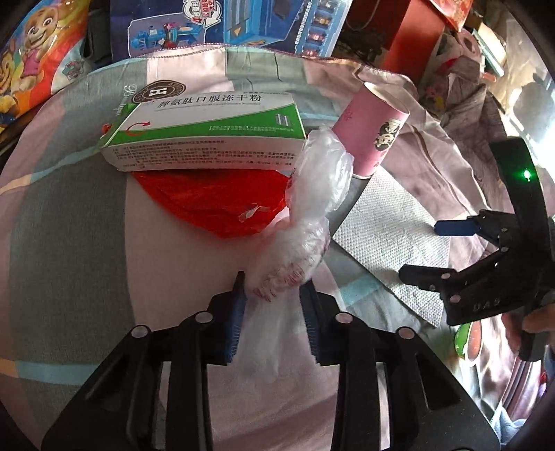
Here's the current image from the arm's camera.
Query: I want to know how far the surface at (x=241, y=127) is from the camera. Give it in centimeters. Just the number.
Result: 13.0
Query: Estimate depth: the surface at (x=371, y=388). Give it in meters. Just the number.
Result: 0.041
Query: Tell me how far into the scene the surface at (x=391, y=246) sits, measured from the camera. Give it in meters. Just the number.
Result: 0.170
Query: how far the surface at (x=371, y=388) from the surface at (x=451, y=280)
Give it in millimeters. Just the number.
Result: 97
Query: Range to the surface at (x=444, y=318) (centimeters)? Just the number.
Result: 14.0
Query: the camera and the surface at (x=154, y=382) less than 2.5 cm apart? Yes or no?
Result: no
